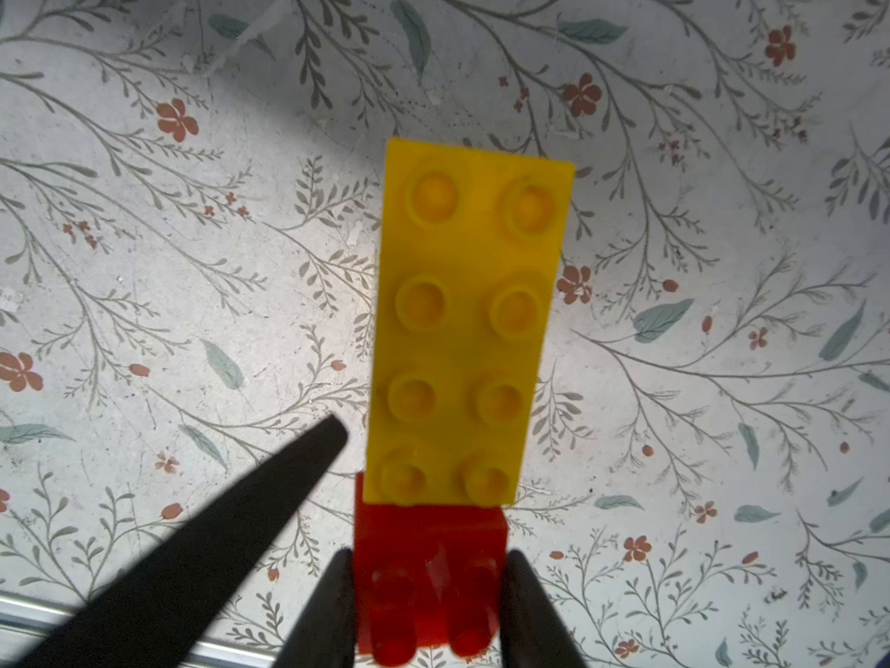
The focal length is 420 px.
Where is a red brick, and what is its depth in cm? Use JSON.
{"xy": [431, 537], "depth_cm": 8.4}
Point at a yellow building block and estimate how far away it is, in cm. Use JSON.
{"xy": [469, 319], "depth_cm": 7.6}
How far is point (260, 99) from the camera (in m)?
0.162
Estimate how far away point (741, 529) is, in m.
0.262
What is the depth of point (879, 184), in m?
0.206
